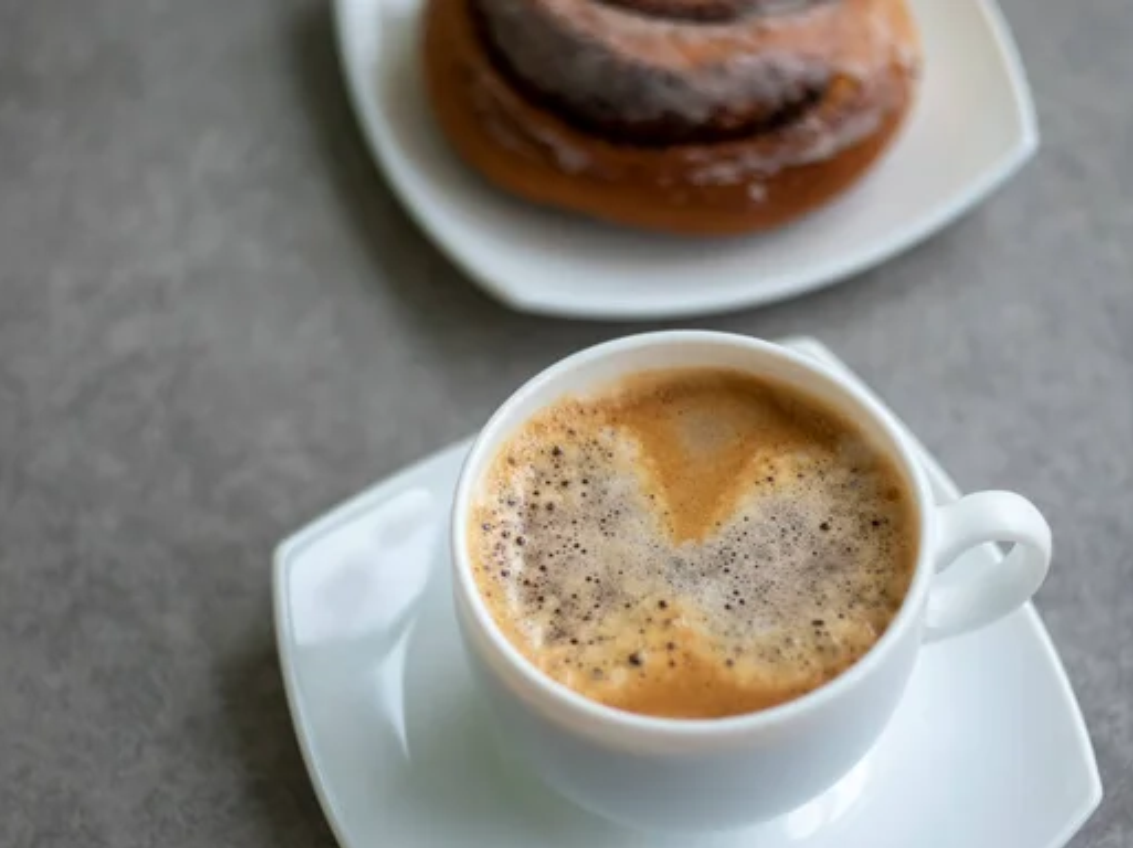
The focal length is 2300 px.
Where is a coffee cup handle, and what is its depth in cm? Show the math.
Pixel: (992, 577)
Edges: (939, 639), (1021, 497)
Size in the image = √((1021 − 939)² + (639 − 497)²) = 164 px
Physical size ≈ 3.0 cm
Distance from the camera = focal length × physical size ÷ size in the image = 2300 × 3.0 ÷ 164 = 42.1 cm
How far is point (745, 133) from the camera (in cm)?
54.4
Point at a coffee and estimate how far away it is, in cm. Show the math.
Pixel: (694, 542)
Edges: (469, 542), (915, 542)
Size in the image = 915 − 469 = 446 px
Physical size ≈ 8.2 cm
Distance from the camera = focal length × physical size ÷ size in the image = 2300 × 8.2 ÷ 446 = 42.3 cm
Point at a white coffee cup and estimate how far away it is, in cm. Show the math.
Pixel: (760, 738)
Edges: (500, 729), (1025, 500)
Size in the image = √((1025 − 500)² + (729 − 500)²) = 573 px
Physical size ≈ 10.1 cm
Distance from the camera = focal length × physical size ÷ size in the image = 2300 × 10.1 ÷ 573 = 40.5 cm
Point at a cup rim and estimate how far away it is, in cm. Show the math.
Pixel: (681, 725)
Edges: (456, 579), (933, 531)
Size in the image = √((933 − 456)² + (579 − 531)²) = 479 px
Physical size ≈ 8.2 cm
Distance from the camera = focal length × physical size ÷ size in the image = 2300 × 8.2 ÷ 479 = 39.4 cm
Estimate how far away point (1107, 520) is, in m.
0.523
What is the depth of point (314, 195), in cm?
58.6
